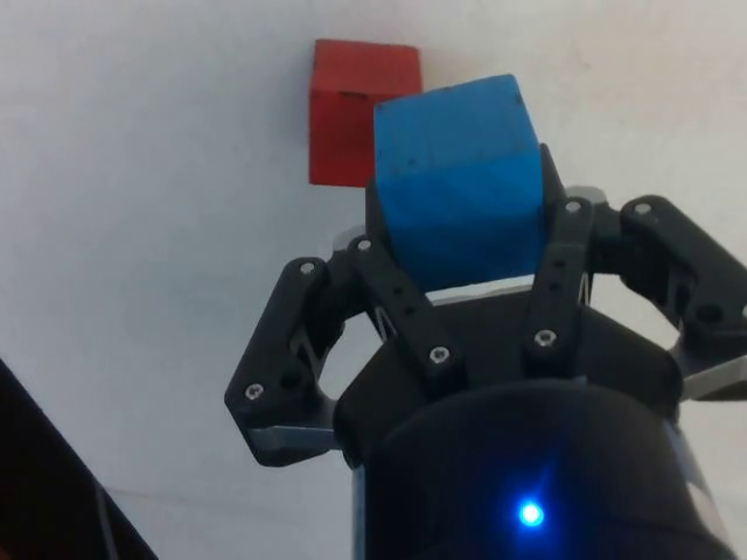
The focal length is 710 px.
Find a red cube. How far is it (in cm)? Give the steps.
Position in the image: (350, 111)
Edge pixels: (359, 187), (369, 43)
Size in pixels = sqrt((369 - 359)^2 + (187 - 43)^2) = 144 px
Physical size: about 6.8 cm
Depth = focal length * physical size / size in pixels = 710 * 6.8 / 144 = 33.5 cm
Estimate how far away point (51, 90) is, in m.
0.36
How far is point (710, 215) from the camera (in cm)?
40.1
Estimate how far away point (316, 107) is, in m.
0.30
